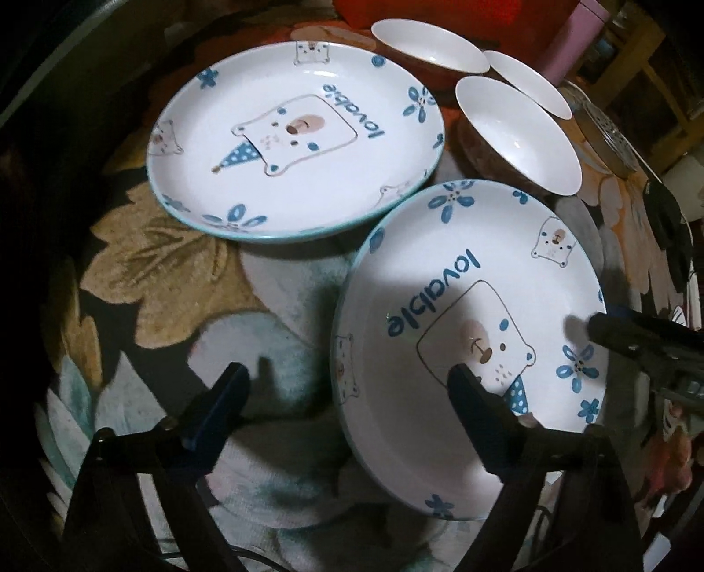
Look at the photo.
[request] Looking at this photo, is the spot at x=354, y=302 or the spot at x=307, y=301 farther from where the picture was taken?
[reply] That's the spot at x=307, y=301.
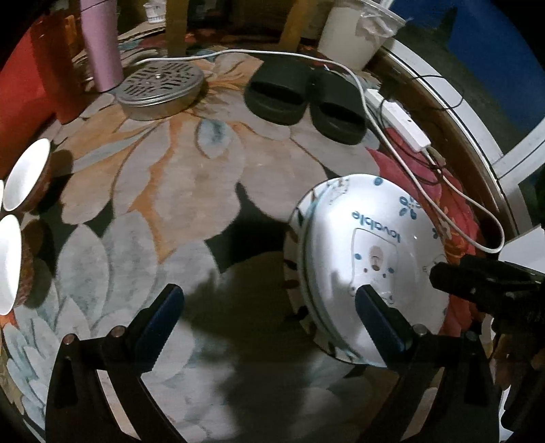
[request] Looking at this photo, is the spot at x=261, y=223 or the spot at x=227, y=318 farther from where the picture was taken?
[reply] That's the spot at x=261, y=223.
